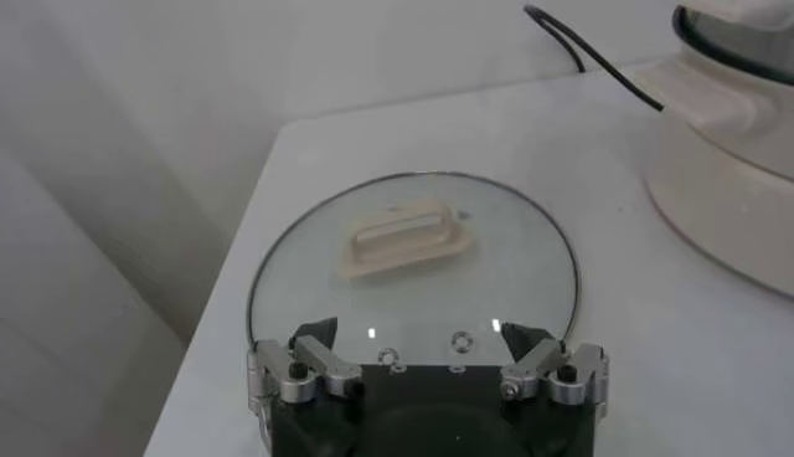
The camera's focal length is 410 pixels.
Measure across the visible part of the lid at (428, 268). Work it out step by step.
Physical span ≈ 28.5 cm
Edge pixels: (259, 268), (577, 268)
Span in the image = 577 - 259 = 318 px
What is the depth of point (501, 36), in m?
0.559
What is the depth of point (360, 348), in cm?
30.6
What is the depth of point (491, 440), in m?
0.125
